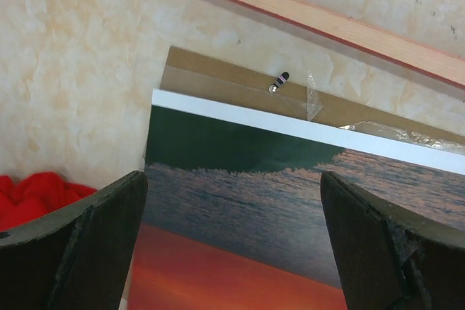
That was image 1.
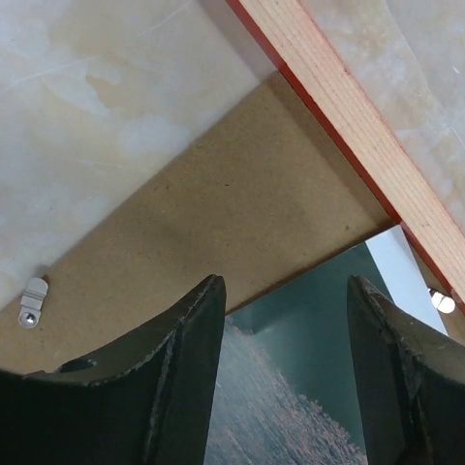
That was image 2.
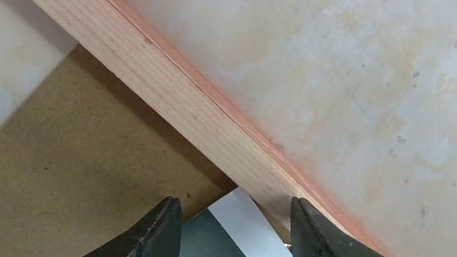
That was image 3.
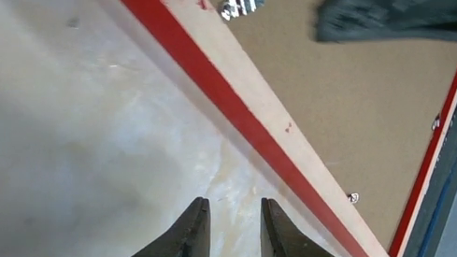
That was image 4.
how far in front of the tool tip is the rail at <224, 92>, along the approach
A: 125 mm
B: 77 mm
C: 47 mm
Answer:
C: 47 mm
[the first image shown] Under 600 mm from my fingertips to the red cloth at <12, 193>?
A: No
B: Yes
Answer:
B: Yes
